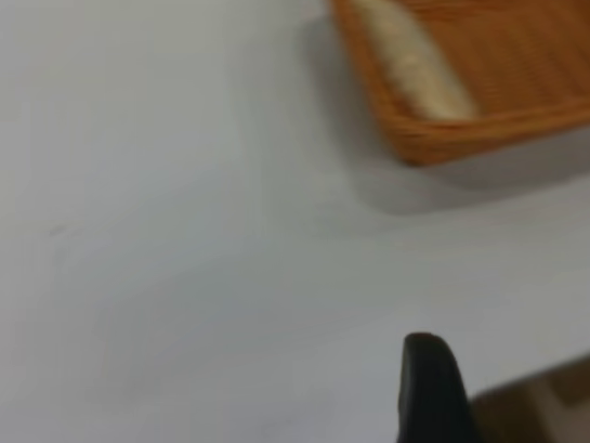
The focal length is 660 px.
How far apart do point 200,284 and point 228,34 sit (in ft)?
0.760

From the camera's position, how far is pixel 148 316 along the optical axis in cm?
44.6

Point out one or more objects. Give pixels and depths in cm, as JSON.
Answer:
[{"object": "basket", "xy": [509, 125], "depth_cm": 41.0}, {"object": "bread", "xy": [411, 53], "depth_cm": 45.8}]

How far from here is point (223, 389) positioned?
0.421 metres

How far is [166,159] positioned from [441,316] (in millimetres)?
234

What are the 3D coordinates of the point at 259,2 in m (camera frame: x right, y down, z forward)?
(-0.031, -0.191, 0.585)

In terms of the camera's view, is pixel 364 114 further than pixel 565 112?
Yes

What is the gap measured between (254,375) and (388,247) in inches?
5.08

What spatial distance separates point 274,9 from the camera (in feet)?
1.908

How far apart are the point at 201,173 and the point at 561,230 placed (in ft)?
0.866

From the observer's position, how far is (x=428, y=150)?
16.71 inches

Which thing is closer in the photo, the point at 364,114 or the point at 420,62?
the point at 420,62

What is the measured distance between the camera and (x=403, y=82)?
0.449m

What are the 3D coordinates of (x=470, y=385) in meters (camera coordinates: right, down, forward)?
(0.111, 0.104, 0.420)

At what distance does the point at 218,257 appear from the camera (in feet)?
1.530

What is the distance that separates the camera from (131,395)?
0.420 meters

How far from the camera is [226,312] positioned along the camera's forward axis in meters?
0.446

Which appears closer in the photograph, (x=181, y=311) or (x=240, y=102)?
(x=181, y=311)
